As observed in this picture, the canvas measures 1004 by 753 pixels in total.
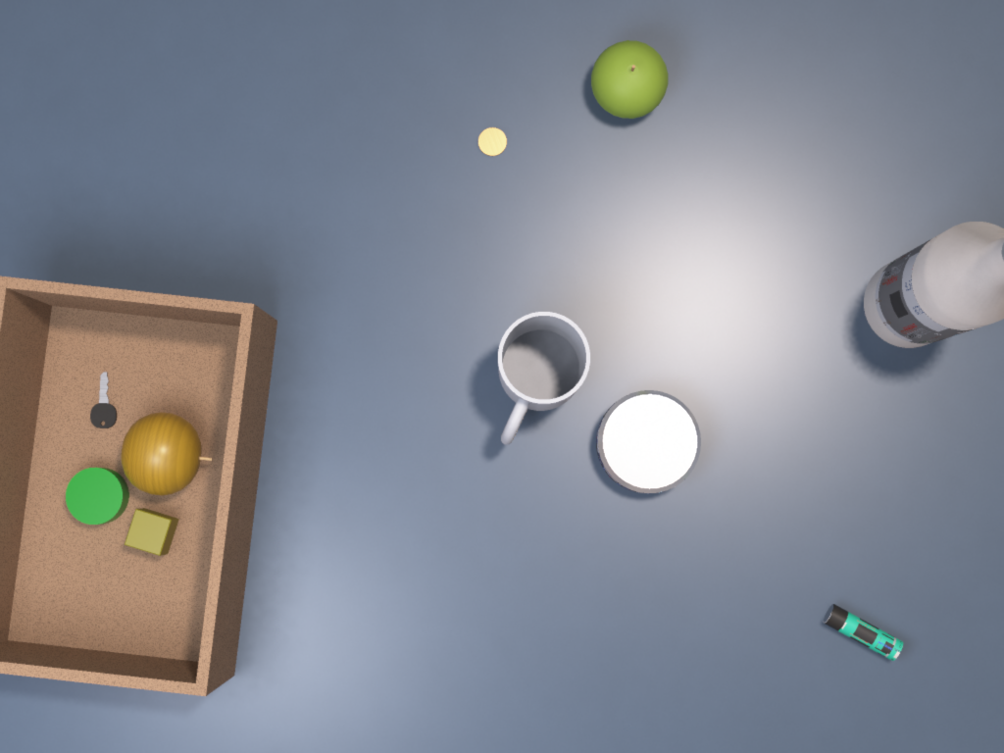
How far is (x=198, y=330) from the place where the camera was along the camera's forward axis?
126.5cm

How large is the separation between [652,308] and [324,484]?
316 mm

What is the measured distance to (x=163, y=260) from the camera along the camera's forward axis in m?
1.27

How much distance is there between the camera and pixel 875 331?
4.151 feet

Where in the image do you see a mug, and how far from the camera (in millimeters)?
(540,365), 1261 millimeters

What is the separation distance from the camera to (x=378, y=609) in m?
1.25

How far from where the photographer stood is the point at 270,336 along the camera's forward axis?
123.9 centimetres

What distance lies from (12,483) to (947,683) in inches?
31.07

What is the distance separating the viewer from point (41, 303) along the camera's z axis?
1238mm

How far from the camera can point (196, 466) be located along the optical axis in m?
1.22

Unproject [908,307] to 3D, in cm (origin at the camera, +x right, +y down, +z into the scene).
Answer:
(31.1, -5.3, 114.4)

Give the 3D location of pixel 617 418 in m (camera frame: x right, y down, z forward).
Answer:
(0.095, 0.034, 1.227)

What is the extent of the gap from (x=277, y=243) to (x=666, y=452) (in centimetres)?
37.3

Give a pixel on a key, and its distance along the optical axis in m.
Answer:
(103, 407), 1.257 m

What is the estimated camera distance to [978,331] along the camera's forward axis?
126.6 centimetres

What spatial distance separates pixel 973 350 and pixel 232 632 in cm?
66.2
